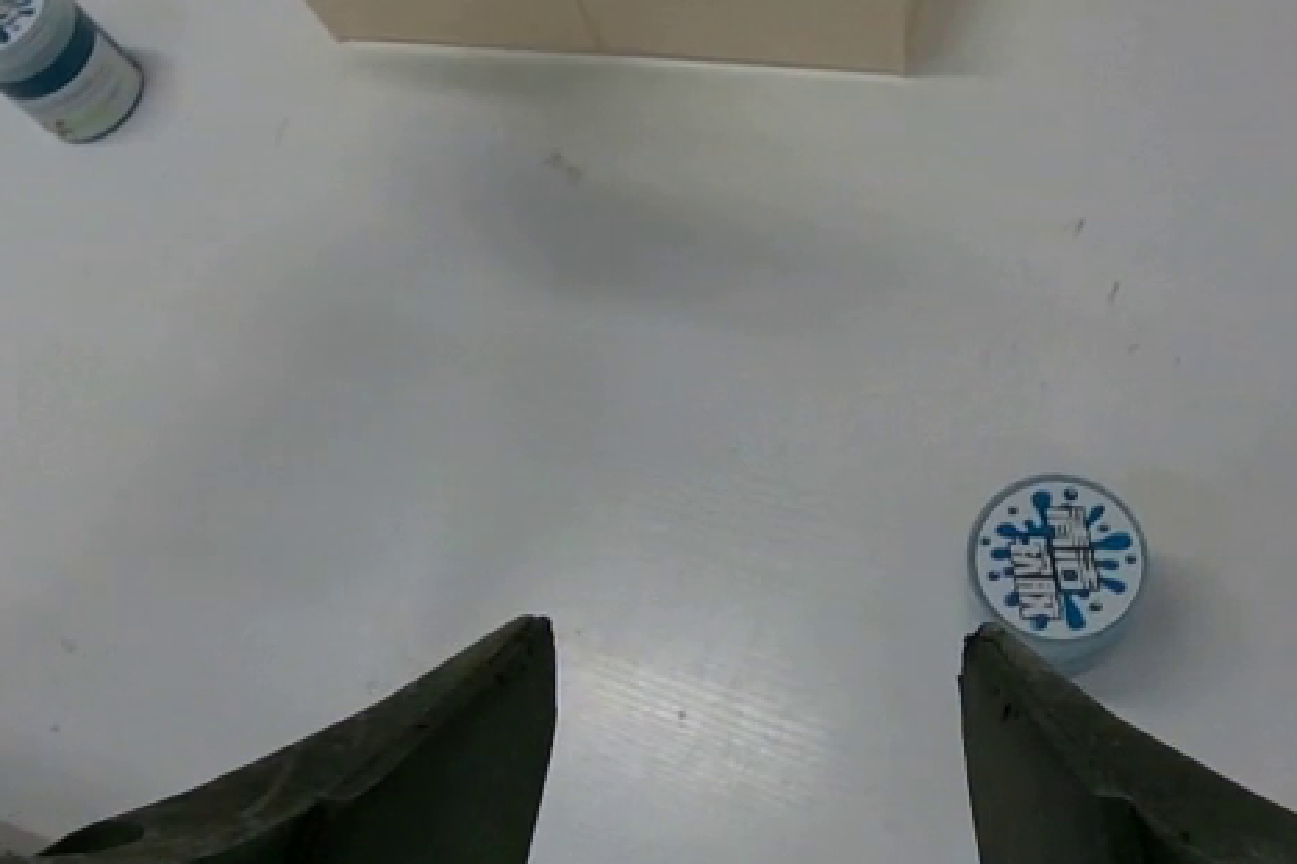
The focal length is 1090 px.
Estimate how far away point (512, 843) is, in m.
0.128
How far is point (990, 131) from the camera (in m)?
0.527
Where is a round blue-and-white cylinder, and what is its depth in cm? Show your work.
Location: (15, 26)
Edge pixels: (4, 94), (85, 13)
Size in pixels = √((85 - 4)² + (94 - 13)²) = 115 px
True size ≈ 6.1 cm
Distance from the camera = focal length × true size / size in pixels = 1090 × 6.1 / 115 = 57.8 cm
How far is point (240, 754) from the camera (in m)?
0.491
